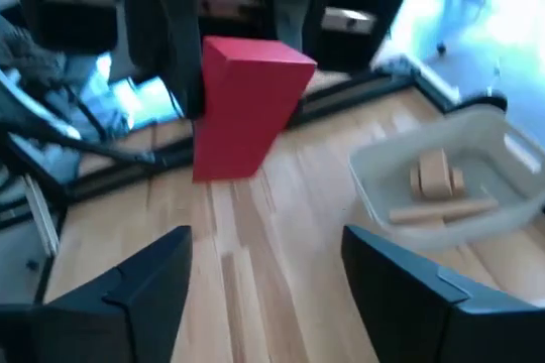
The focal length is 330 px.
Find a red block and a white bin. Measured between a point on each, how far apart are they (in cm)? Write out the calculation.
Red block: at (256, 72), depth ≈ 9.8 cm
White bin: at (506, 164), depth ≈ 41.3 cm
Offset across the image ≈ 33.5 cm
Depth offset = 41.3 − 9.8 = 31.5 cm
Total distance = √(offset across the image² + depth offset²) = √(33.5² + 31.5²) = 46.0 cm
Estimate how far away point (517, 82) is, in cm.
162.2
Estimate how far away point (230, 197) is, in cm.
56.1
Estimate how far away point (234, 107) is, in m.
0.108
